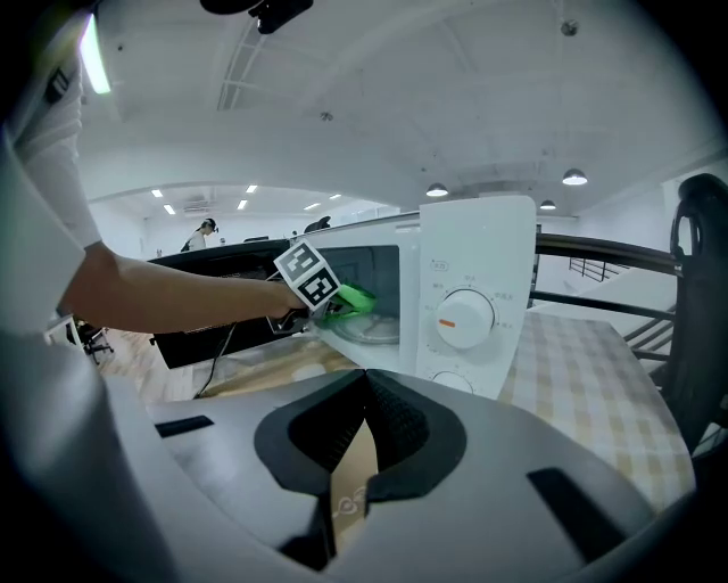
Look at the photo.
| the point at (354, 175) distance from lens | 3.87 metres |
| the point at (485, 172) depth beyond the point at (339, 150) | 1.03 metres |
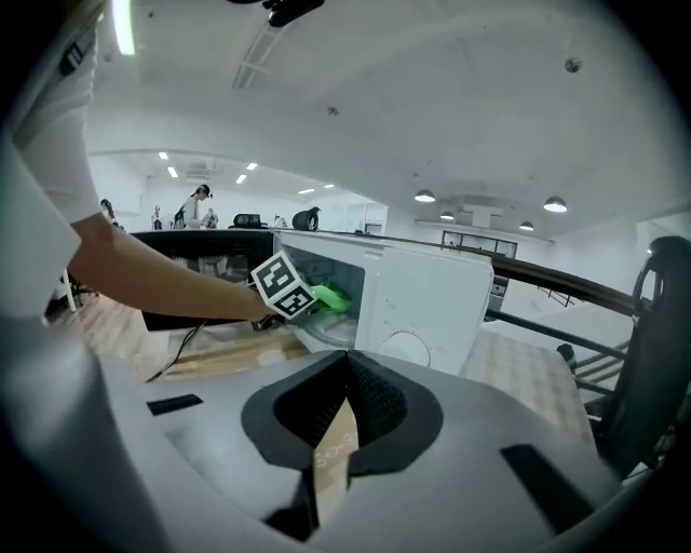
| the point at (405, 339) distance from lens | 0.13 metres |
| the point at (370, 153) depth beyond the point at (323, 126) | 1.05 metres |
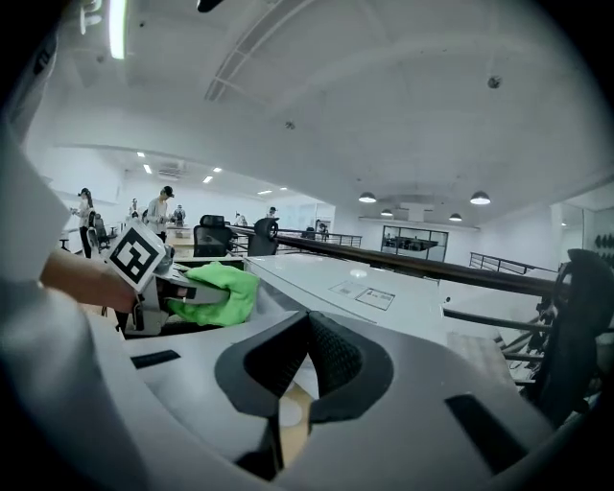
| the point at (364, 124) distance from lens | 2.63 metres |
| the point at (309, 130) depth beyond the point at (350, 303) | 2.90 metres |
